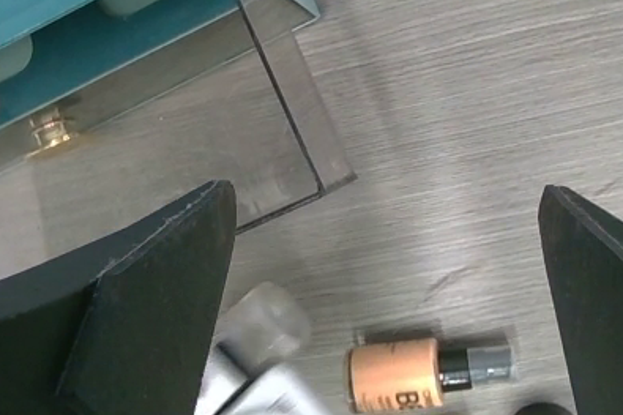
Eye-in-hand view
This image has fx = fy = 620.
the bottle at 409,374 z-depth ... 33.4 centimeters
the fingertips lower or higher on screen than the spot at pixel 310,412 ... higher
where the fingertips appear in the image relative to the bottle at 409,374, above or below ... above
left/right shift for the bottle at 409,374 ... 1.0 centimeters right
